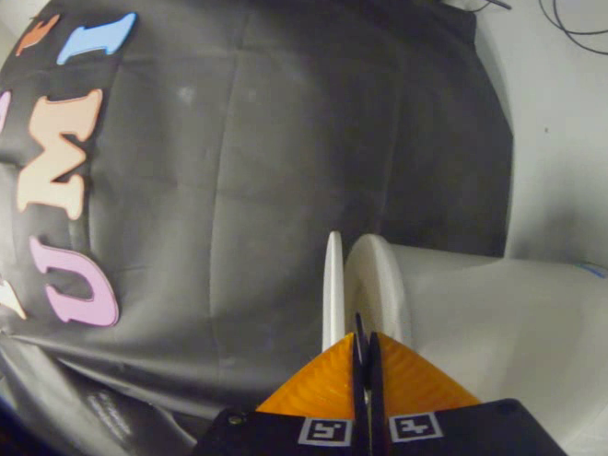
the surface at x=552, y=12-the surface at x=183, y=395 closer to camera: The surface at x=552, y=12.
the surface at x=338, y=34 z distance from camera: 0.458 meters.
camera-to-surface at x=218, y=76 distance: 0.494 meters.
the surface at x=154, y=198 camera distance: 0.568 meters.
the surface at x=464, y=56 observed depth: 0.480 meters.
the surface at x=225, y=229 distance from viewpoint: 0.558 meters.
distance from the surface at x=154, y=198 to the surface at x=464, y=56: 0.764 meters.
